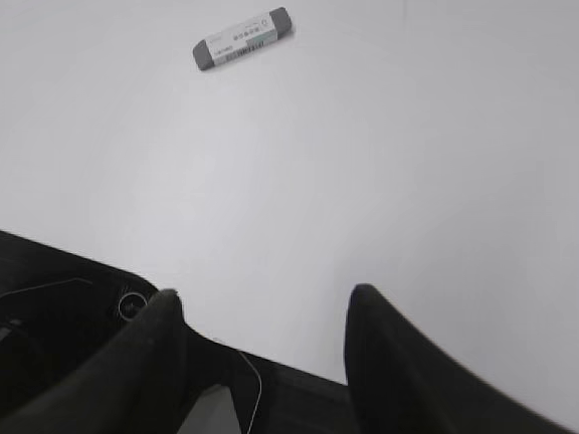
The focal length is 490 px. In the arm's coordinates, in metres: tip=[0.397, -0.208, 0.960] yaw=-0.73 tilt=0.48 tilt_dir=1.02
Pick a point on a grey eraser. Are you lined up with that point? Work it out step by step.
Grey eraser: at (205, 59)
Where the gripper would land: (288, 275)
Error right in the image ≈ -0.050 m
Error up in the image ≈ 0.134 m
Image right, in the arm's axes = (cos(yaw), sin(yaw)) = (cos(-0.73), sin(-0.73)) = (0.745, -0.667)
Image up, in the arm's axes = (-sin(yaw), cos(yaw)) = (0.667, 0.745)
Move = error right * image right + error up * image up = -0.050 * (0.745, -0.667) + 0.134 * (0.667, 0.745) = (0.052, 0.133) m
Target = tip + move = (0.397, -0.208) + (0.052, 0.133) = (0.449, -0.075) m
Distance to move = sqrt(0.052^2 + 0.133^2) = 0.143 m
Lined up (within 0.02 m)? 0.143 >= 0.02, so no
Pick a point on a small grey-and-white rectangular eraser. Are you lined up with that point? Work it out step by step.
Small grey-and-white rectangular eraser: at (245, 37)
Where the gripper would land: (288, 275)
Error right in the image ≈ -0.025 m
Error up in the image ≈ 0.147 m
Image right, in the arm's axes = (cos(yaw), sin(yaw)) = (cos(-0.73), sin(-0.73)) = (0.745, -0.667)
Image up, in the arm's axes = (-sin(yaw), cos(yaw)) = (0.667, 0.745)
Move = error right * image right + error up * image up = -0.025 * (0.745, -0.667) + 0.147 * (0.667, 0.745) = (0.079, 0.126) m
Target = tip + move = (0.397, -0.208) + (0.079, 0.126) = (0.476, -0.082) m
Distance to move = sqrt(0.079^2 + 0.126^2) = 0.149 m
Lined up (within 0.02 m)? 0.149 >= 0.02, so no
